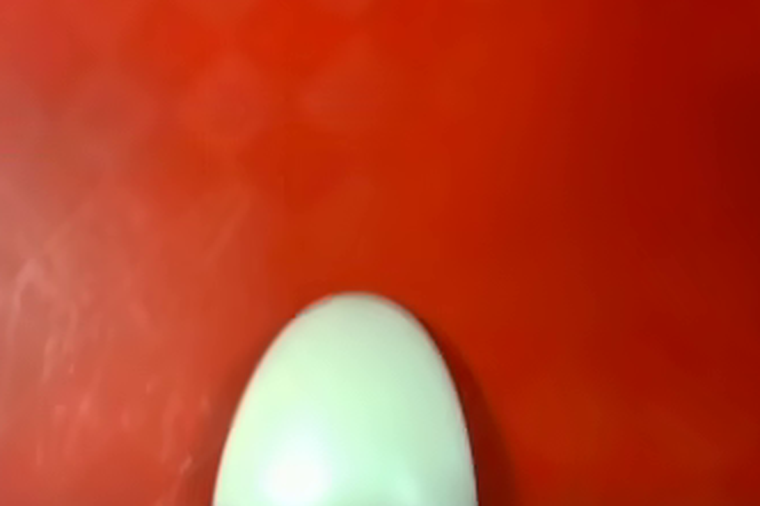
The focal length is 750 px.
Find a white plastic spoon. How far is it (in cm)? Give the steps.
Location: (344, 486)
Edge pixels: (214, 497), (475, 497)
Size in the image = 475 - 214 = 261 px
Physical size ≈ 3.2 cm
Depth = focal length × physical size / size in the image = 750 × 3.2 / 261 = 9.2 cm
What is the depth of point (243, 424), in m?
0.093
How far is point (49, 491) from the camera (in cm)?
10.7
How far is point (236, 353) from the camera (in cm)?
10.2
